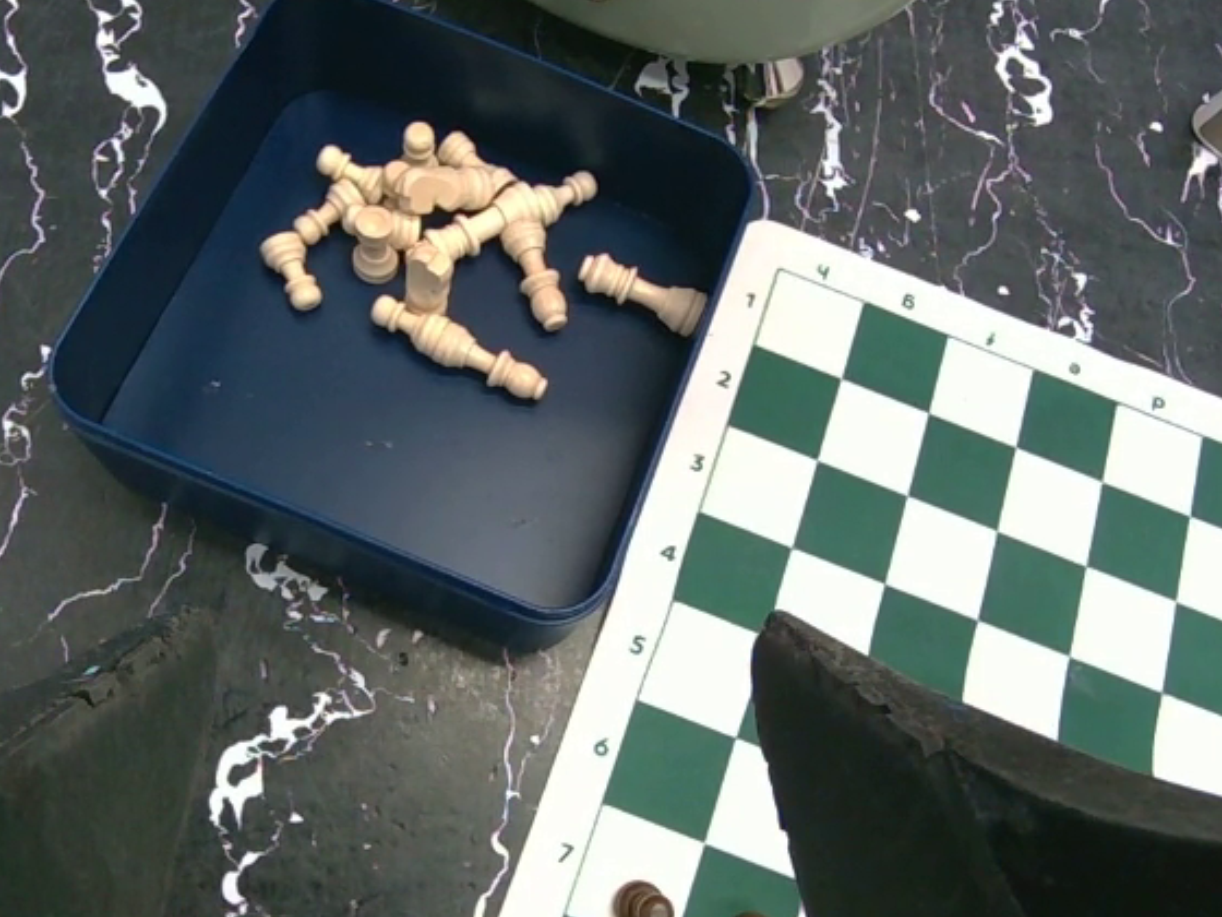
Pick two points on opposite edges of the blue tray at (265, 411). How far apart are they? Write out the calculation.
True span ≈ 19.5 cm
Opposite edges: (149, 197), (666, 421)
Apparent span = √((666 − 149)² + (421 − 197)²) = 563 px
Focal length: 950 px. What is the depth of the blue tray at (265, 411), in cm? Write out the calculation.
Distance from the camera = focal length × true span / apparent span = 950 × 19.5 / 563 = 32.9 cm
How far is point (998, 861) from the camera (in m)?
0.077
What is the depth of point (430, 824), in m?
0.307
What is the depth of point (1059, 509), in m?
0.361
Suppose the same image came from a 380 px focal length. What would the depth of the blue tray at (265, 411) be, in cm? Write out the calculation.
Distance from the camera = focal length × true span / apparent span = 380 × 19.5 / 563 = 13.2 cm
